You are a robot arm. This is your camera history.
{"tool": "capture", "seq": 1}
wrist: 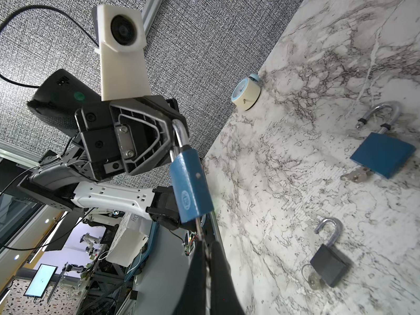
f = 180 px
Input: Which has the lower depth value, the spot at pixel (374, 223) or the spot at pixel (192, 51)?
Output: The spot at pixel (374, 223).
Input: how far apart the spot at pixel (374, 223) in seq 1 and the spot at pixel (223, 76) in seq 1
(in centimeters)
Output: 60.6 centimetres.
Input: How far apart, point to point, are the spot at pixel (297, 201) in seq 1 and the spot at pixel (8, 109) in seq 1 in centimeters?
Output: 89.4 centimetres.
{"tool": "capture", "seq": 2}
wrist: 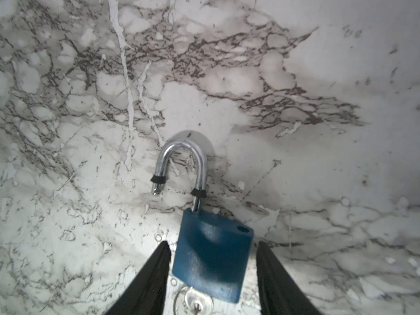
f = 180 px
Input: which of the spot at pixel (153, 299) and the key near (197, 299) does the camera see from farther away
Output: The key near (197, 299).
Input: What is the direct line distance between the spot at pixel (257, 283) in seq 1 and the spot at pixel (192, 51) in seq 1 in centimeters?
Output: 64.5 centimetres.
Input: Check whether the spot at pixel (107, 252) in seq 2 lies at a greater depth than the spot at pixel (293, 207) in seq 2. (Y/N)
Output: Y.
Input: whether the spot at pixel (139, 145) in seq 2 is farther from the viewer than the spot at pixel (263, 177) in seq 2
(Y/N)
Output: Y.
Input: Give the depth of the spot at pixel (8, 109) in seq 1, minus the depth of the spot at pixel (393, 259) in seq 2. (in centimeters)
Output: 48.9 centimetres.
